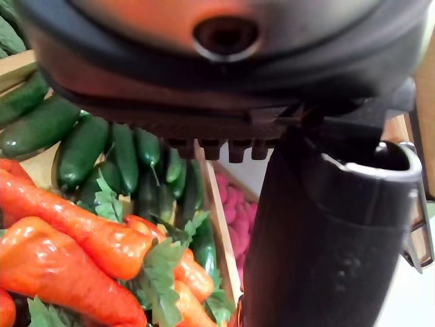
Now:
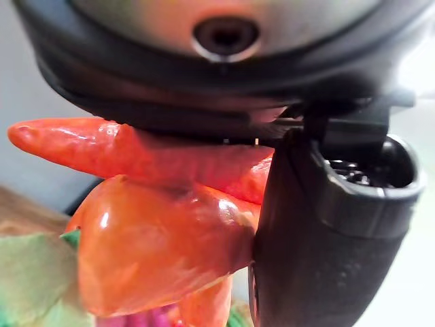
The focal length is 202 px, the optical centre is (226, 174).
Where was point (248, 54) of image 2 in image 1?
moved
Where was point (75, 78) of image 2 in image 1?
on the gripper
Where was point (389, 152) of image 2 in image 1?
on the gripper
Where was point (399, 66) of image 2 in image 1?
moved
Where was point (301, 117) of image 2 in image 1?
on the gripper
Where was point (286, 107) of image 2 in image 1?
on the gripper
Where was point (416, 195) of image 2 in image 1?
on the gripper
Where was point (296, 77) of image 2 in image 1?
on the gripper
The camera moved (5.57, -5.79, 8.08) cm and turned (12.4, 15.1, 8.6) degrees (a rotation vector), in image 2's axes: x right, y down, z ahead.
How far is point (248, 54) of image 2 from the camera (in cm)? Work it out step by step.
Match in image 1: it moved, so can't triangulate
Estimated depth ≈ 4.5 cm
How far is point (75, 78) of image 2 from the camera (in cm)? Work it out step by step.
Match in image 1: it moves with the camera, so can't triangulate
Estimated depth ≈ 5.0 cm
